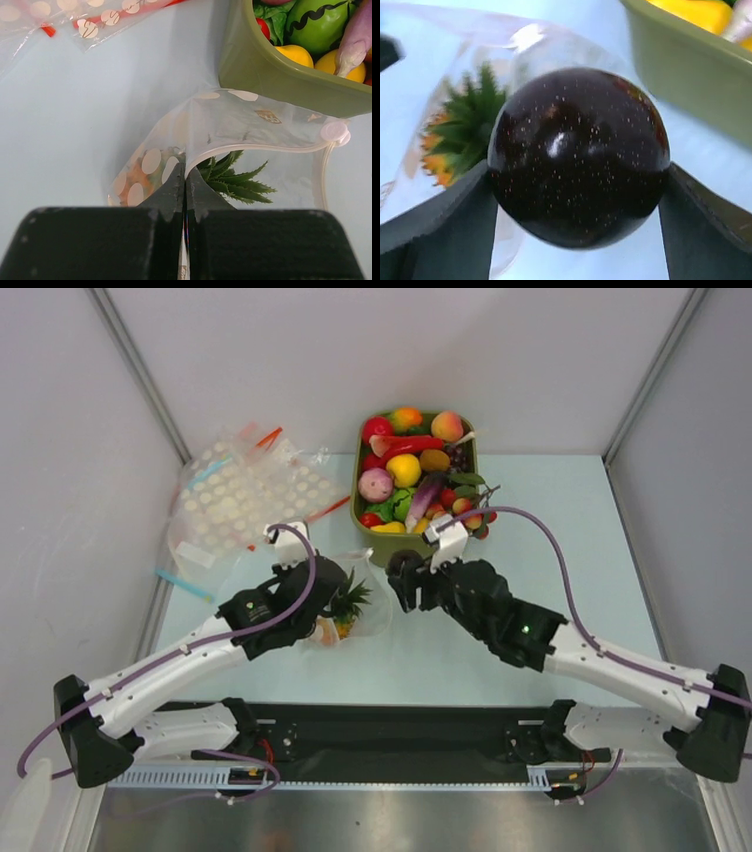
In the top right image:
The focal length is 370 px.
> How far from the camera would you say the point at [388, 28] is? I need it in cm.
62.0
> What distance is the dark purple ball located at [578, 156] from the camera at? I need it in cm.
11.4
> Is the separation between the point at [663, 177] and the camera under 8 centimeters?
No.
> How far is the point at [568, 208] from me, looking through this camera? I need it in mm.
117
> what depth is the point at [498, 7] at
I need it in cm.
59.2
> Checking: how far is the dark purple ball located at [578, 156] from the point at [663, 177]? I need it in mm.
36
